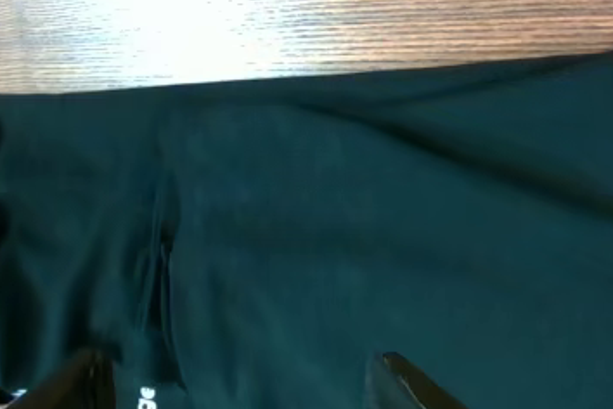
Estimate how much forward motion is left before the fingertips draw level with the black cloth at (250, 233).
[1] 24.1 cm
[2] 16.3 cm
2
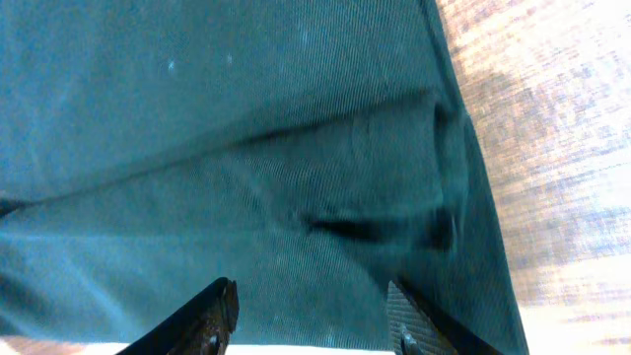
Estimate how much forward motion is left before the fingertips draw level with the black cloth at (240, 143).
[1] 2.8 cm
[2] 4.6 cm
2
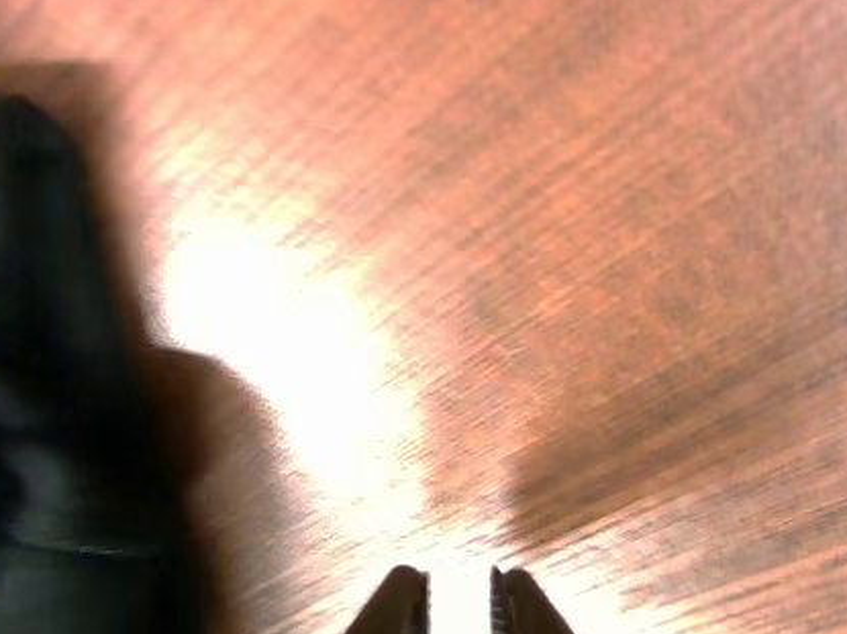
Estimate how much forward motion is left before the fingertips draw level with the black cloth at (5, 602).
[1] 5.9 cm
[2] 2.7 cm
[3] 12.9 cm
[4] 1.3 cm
4
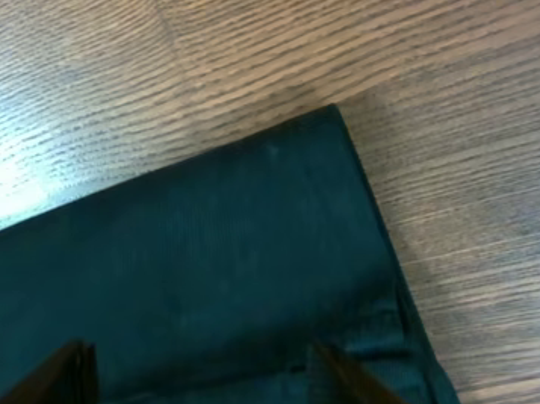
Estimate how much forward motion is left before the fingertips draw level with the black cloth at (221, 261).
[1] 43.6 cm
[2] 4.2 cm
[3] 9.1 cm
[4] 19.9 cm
3
